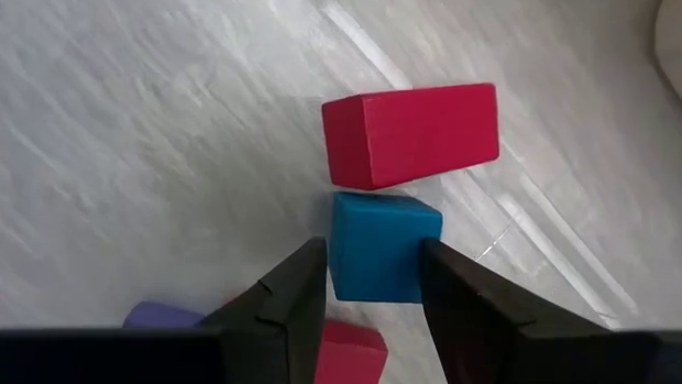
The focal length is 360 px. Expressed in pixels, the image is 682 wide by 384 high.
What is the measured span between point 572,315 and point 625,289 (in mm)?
115

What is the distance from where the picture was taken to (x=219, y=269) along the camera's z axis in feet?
0.414

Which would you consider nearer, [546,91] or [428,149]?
[428,149]

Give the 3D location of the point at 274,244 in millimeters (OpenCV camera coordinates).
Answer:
(-24, 19, 127)

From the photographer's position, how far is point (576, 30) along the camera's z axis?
124 millimetres

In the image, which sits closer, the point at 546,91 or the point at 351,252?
the point at 351,252

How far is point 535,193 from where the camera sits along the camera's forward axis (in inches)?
5.26

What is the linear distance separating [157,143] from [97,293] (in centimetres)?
5.7

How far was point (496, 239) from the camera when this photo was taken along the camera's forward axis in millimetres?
135

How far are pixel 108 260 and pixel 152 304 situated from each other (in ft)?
0.072

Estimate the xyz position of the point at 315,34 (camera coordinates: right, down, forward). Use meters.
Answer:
(-0.008, -0.051, 0.116)

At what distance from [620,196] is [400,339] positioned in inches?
4.01

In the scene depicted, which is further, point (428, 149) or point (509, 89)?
point (509, 89)

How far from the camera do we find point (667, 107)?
0.435 ft

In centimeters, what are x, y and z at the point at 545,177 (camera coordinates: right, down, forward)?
(7.6, -0.5, 13.3)

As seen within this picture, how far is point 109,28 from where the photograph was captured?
10.9 centimetres

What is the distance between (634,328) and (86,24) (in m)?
0.232

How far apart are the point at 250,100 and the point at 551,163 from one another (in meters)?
0.111

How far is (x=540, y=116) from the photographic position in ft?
0.421

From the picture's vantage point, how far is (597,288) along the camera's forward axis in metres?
0.144

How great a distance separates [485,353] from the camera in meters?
0.068
